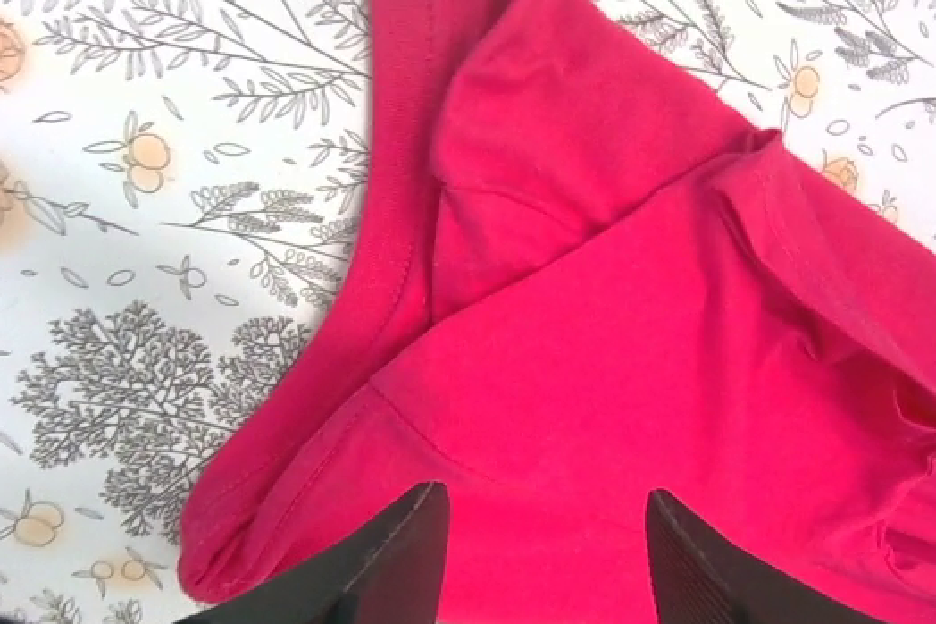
Could you tell me how far to the left or right the fabric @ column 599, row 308 is from the fingers? Right: 18 millimeters.
After a 200 millimeters push forward along its pointing axis, is the end effector still shy of the fabric? Yes or no? No.
